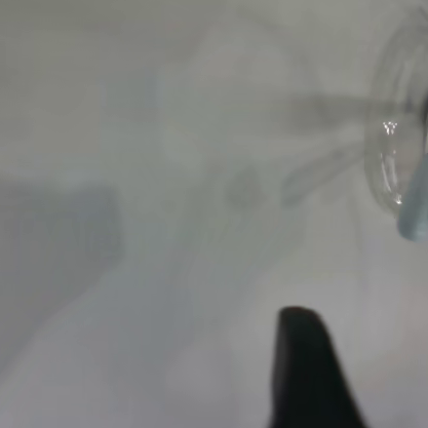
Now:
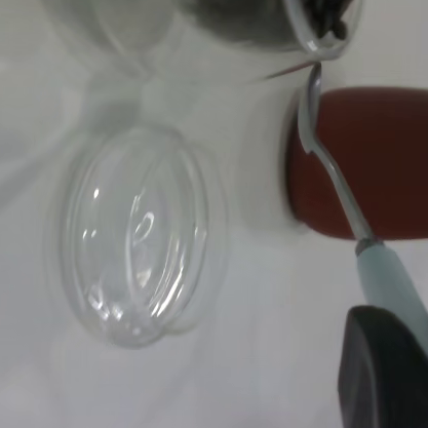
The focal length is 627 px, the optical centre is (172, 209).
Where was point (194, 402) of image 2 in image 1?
[406, 298]
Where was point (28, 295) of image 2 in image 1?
[344, 126]
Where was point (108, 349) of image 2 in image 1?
[371, 206]
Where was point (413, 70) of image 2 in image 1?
out of view
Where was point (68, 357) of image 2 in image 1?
[350, 194]
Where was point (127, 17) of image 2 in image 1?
out of view
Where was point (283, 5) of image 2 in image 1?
out of view
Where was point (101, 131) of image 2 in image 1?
[412, 24]
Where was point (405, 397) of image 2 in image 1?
on the gripper
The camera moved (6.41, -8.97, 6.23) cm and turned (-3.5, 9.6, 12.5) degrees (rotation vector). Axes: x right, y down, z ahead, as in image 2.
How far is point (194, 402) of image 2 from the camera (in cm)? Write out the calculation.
In image 1: (406, 298)
Lens distortion: small
With the camera's turn undone = (406, 298) rotated by (3.5, -9.6, -12.5) degrees = (301, 217)
Parallax in y = 217 − 402 = -185 px
Pixels from centre = 217 − 209 = 8 px
Depth = (focal length × move down − pixels from centre × move ahead) / parallax = (627 × (-8.97) − 8 × 6.23) / (-185) = (-5624.19 − 49.84) / (-185) = -5674.03 / (-185) = 30.7 cm
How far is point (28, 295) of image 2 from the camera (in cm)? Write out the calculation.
In image 1: (344, 126)
Lens distortion: small
With the camera's turn undone = (344, 126) rotated by (3.5, -9.6, -12.5) degrees = (212, 66)
Parallax in y = 66 − 295 = -229 px
Pixels from centre = 66 − 209 = -143 px
Depth = (focal length × move down − pixels from centre × move ahead) / parallax = (627 × (-8.97) − (-143) × 6.23) / (-229) = (-5624.19 − (-890.89)) / (-229) = -4733.3 / (-229) = 20.7 cm
